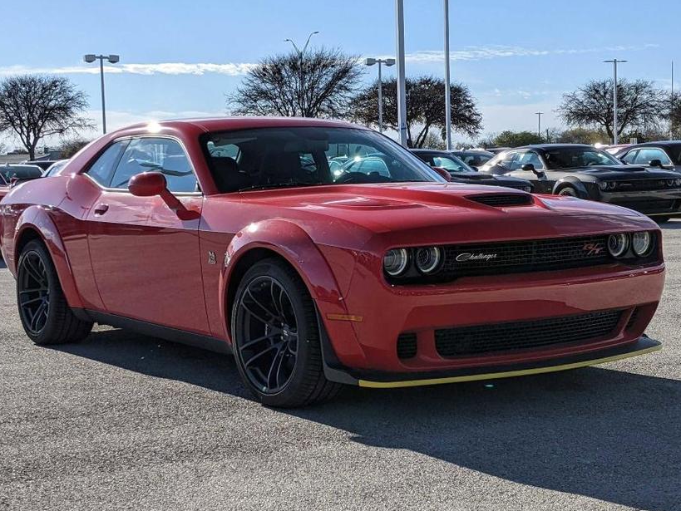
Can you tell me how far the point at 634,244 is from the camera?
5.01 meters

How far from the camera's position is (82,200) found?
635 cm

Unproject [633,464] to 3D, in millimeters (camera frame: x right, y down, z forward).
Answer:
(1050, 752, 3864)

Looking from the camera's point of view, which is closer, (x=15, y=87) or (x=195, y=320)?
(x=195, y=320)

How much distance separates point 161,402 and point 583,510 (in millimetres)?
2306

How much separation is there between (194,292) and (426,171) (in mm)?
1614

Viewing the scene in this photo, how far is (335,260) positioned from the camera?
14.5ft

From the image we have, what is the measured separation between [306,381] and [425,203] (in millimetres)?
976

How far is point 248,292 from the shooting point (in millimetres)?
4848

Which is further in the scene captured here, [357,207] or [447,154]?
[447,154]

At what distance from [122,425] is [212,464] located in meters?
0.80

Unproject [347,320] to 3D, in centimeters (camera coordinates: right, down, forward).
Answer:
(3, 27, 440)

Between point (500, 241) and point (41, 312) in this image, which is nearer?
point (500, 241)

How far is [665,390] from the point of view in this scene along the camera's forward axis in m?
5.05

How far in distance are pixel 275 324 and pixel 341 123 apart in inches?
75.0

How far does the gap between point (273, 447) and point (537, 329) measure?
50.1 inches

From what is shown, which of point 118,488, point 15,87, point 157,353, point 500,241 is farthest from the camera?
point 15,87

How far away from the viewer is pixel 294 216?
4709 mm

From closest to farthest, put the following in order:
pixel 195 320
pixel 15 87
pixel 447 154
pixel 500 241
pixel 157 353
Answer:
pixel 500 241 → pixel 195 320 → pixel 157 353 → pixel 447 154 → pixel 15 87

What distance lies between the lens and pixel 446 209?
468cm

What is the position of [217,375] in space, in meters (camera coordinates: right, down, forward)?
(-0.64, 0.63, 5.62)

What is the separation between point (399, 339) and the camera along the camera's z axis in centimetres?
443

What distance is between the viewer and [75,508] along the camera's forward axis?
3516mm
